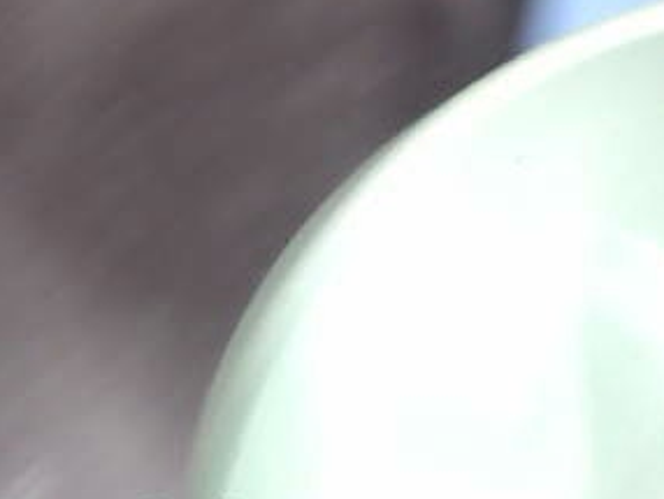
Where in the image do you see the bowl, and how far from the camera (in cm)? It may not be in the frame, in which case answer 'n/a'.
<546, 428>, 16.3 cm
